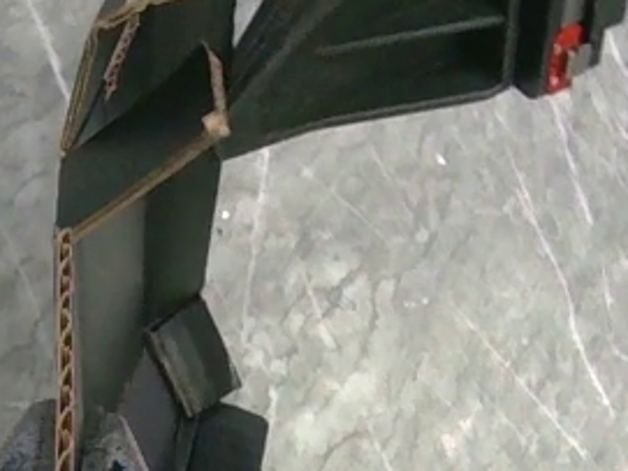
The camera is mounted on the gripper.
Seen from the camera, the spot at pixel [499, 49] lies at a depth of 27.4 cm.
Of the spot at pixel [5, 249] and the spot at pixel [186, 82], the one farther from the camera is the spot at pixel [5, 249].
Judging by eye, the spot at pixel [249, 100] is 26.3 cm from the camera.
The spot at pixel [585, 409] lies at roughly 45.2 cm from the camera.
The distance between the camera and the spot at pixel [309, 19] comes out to 25.4 cm.
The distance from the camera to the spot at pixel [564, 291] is 48.3 cm.
